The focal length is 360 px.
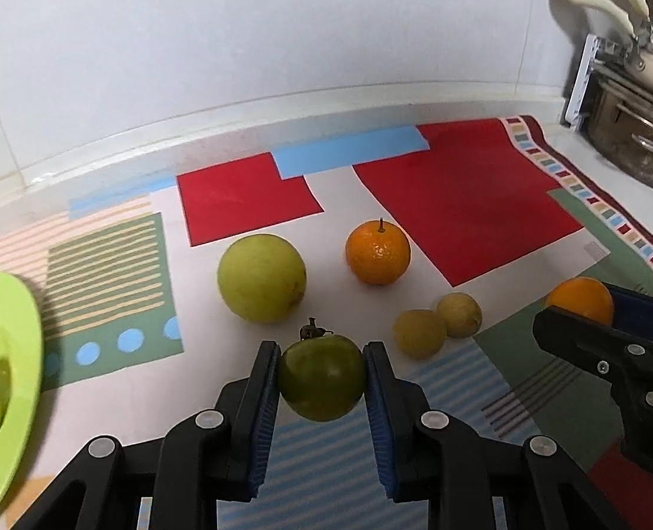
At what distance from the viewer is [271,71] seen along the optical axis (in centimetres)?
28.8

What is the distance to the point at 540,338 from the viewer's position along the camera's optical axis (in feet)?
0.421

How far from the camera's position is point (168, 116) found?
27.5cm

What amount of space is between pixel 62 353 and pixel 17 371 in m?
0.035

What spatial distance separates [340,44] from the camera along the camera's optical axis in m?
0.293

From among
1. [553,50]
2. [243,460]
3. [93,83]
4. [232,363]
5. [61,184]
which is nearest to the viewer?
[243,460]

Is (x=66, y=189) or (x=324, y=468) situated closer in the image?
(x=324, y=468)

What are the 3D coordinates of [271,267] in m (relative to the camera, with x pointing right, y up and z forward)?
(-0.028, -0.001, 0.185)

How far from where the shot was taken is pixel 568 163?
368 millimetres

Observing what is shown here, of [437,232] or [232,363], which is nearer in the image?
[232,363]

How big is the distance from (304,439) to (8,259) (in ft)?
0.945

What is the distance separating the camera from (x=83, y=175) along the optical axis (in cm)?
25.8

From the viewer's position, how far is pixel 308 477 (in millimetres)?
147

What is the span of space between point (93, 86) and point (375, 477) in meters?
0.333

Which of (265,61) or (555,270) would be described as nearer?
(555,270)

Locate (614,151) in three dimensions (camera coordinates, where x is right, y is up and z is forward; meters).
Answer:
(0.420, 0.163, 0.387)

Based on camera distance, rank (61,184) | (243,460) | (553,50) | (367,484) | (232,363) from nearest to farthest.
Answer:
(243,460) < (367,484) < (232,363) < (61,184) < (553,50)

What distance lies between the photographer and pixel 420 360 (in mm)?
193

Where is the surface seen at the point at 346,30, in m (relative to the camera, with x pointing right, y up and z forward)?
(0.019, 0.216, 0.284)

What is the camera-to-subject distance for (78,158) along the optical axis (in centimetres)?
25.7

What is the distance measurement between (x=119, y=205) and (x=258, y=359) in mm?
238

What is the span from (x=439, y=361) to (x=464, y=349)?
0.74 inches

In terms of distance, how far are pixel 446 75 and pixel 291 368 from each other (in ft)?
1.268
